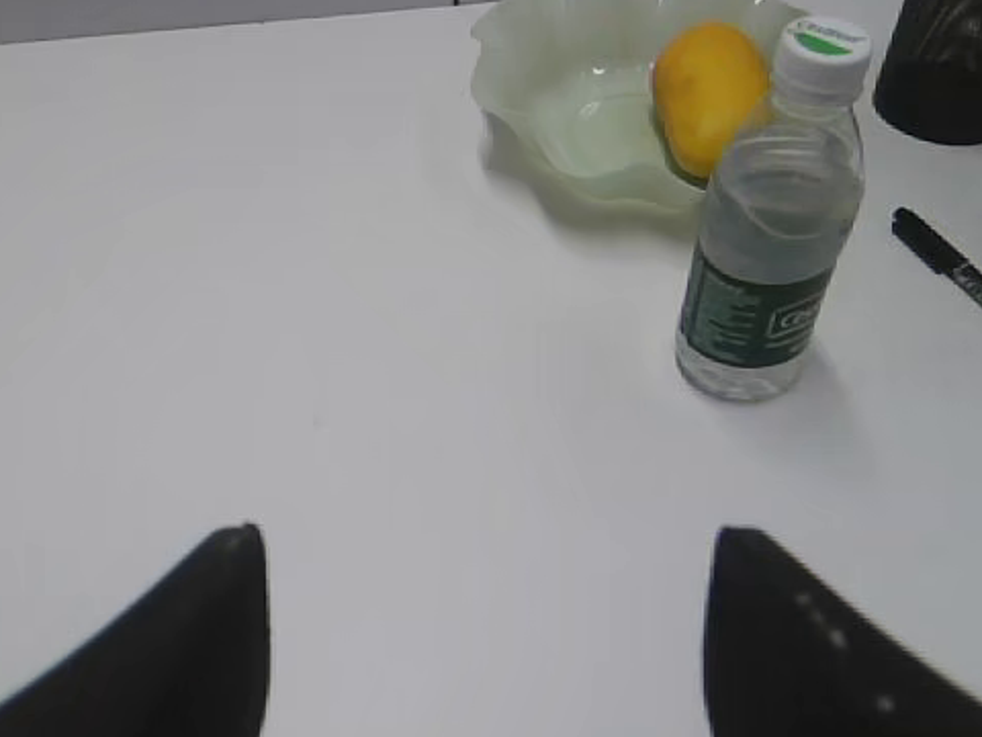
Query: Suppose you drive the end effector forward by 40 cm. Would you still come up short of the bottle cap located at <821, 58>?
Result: nope
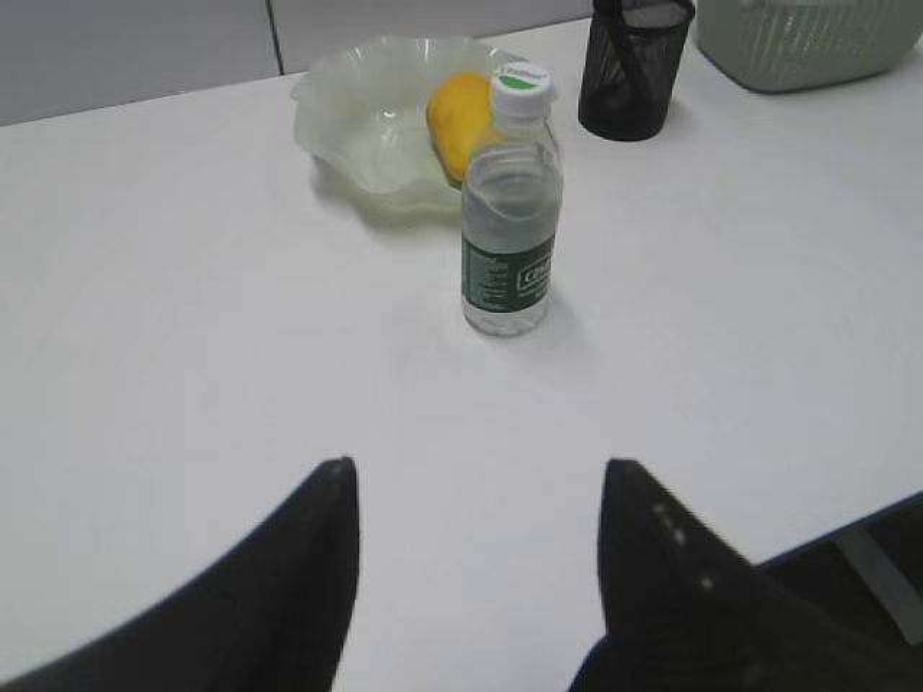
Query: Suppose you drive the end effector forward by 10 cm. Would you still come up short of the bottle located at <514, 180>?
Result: yep
